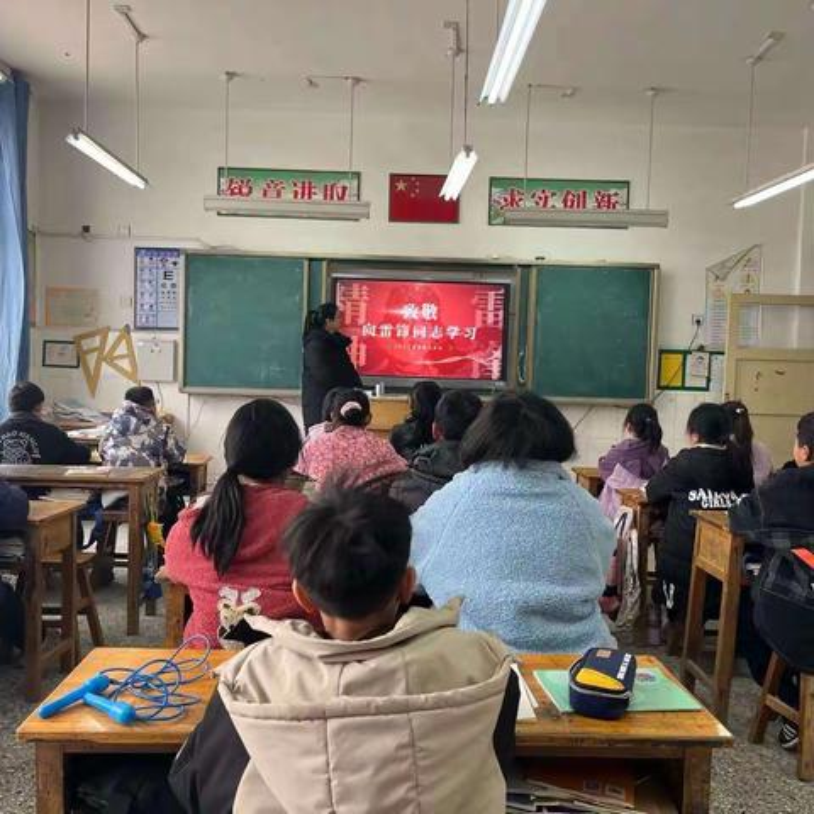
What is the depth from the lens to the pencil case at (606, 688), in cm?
131.0
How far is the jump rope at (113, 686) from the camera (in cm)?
136.1
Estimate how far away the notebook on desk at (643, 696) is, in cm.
139.8
